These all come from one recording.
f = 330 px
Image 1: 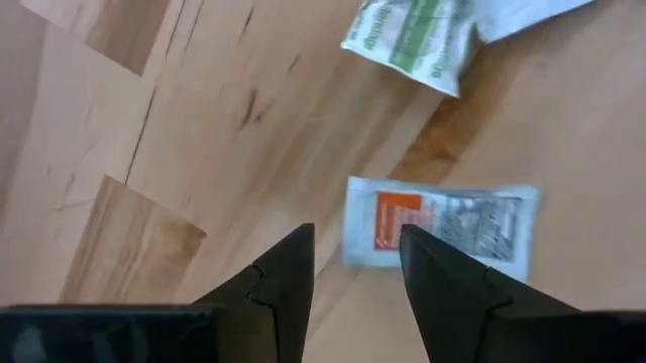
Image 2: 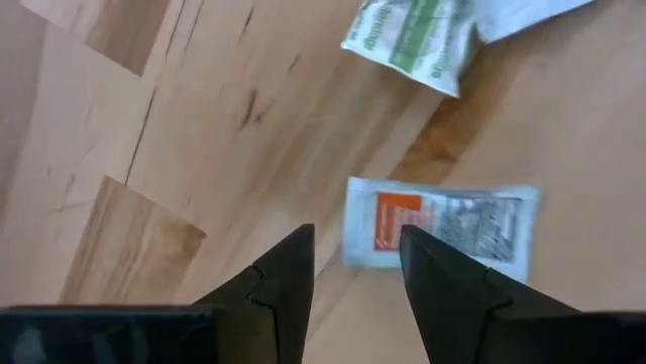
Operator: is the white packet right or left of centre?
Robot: right
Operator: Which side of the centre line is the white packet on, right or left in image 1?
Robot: right
